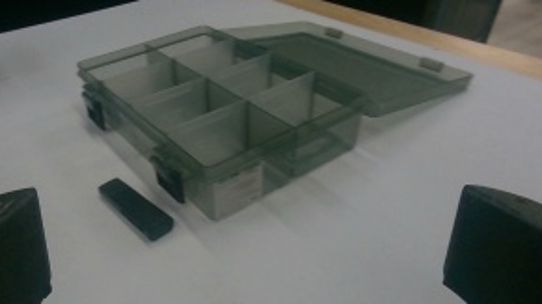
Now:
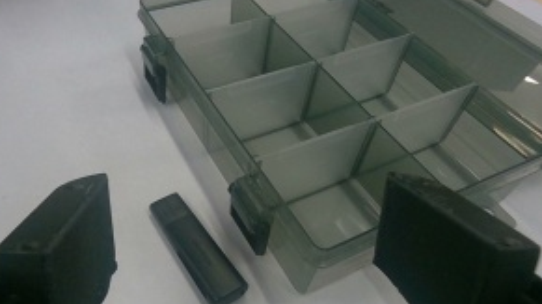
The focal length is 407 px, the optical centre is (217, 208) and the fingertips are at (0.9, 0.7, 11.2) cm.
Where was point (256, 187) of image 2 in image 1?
[167, 149]
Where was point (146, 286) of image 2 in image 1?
[99, 238]
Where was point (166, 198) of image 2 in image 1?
[110, 182]
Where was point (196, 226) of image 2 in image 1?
[133, 194]
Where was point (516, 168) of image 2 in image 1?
[338, 111]
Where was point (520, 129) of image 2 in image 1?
[346, 92]
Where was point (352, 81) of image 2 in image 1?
[239, 90]
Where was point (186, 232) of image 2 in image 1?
[125, 197]
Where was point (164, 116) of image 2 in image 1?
[106, 139]
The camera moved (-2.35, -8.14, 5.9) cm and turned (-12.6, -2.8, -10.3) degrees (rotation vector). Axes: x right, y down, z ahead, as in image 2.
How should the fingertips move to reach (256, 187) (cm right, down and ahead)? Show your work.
In image 1: (167, 149)
Lens distortion: small
Without the rotation = (167, 149) rotated by (12.6, 2.8, 10.3) degrees = (205, 47)
Disparity in y = 47 - 187 = -140 px
Pixels from centre = 47 - 208 = -161 px
Depth = (focal length × move down - pixels from centre × move ahead) / disparity = (407 × (-8.14) - (-161) × 5.9) / (-140) = (-3312.98 - (-949.9)) / (-140) = -2363.08 / (-140) = 16.9 cm
Right of the camera = (x - centre x) × depth / focal length = (256 - 217) × 16.9 / 407 = 1.6 cm
Down from the camera = (y - centre y) × depth / focal length = (187 - 208) × 16.9 / 407 = -0.9 cm
From the fingertips = (right, down, depth) - fingertips = (1.6, -0.9, 16.9) - (0.9, 0.7, 11.2) = (0.7, -1.6, 5.7) cm
Would the fingertips close on that exact spot? no
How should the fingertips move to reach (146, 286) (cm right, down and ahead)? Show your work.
In image 1: (99, 238)
Lens distortion: small
Without the rotation = (99, 238) rotated by (12.6, 2.8, 10.3) degrees = (123, 129)
Disparity in y = 129 - 286 = -157 px
Pixels from centre = 129 - 208 = -79 px
Depth = (focal length × move down - pixels from centre × move ahead) / disparity = (407 × (-8.14) - (-79) × 5.9) / (-157) = (-3312.98 - (-466.1)) / (-157) = -2846.88 / (-157) = 18.1 cm
Right of the camera = (x - centre x) × depth / focal length = (146 - 217) × 18.1 / 407 = -3.2 cm
Down from the camera = (y - centre y) × depth / focal length = (286 - 208) × 18.1 / 407 = 3.5 cm
From the fingertips = (right, down, depth) - fingertips = (-3.2, 3.5, 18.1) - (0.9, 0.7, 11.2) = (-4.1, 2.8, 6.9) cm
Would the fingertips close on that exact spot? no
